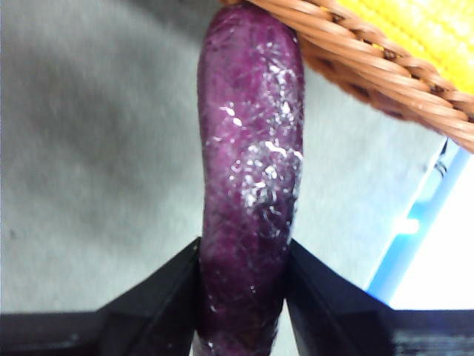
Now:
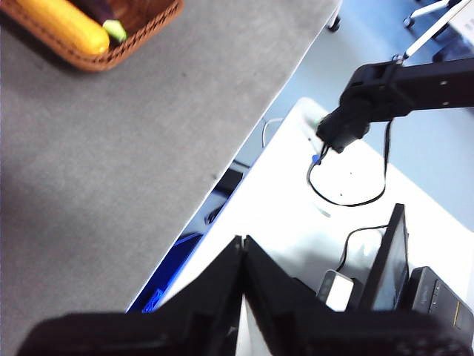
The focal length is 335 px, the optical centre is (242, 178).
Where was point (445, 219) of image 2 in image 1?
out of view
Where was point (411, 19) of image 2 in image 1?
out of view
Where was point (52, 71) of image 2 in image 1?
[172, 37]
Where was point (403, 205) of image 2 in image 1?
out of view
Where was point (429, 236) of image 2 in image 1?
out of view
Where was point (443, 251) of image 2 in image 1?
out of view
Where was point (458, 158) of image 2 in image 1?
out of view
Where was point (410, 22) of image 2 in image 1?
out of view
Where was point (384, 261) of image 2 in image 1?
out of view
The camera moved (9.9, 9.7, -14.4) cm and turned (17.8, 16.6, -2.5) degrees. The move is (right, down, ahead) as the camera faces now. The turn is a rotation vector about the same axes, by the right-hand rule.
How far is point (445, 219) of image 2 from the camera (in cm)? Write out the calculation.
Same point in image 1: out of view, so can't triangulate
Depth: about 63.7 cm
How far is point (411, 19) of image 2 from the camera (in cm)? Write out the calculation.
Same point in image 1: out of view, so can't triangulate
Depth: about 235.7 cm
